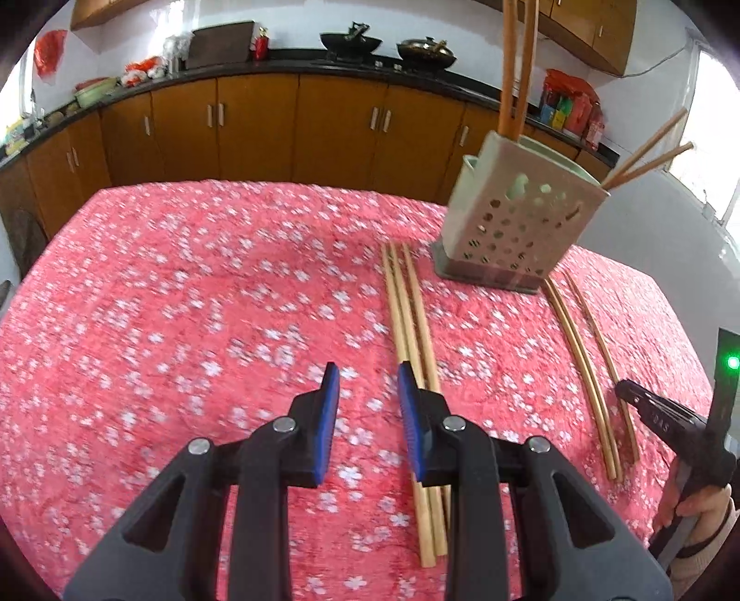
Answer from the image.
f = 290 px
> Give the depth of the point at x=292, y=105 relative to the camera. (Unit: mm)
976 millimeters
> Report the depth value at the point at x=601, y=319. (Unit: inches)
10.9 inches
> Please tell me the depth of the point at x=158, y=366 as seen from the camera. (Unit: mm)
150 millimeters
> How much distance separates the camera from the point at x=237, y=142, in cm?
105.9 centimeters
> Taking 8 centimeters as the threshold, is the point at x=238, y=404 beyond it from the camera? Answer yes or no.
Yes
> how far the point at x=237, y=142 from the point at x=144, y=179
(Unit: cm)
61.3 centimeters
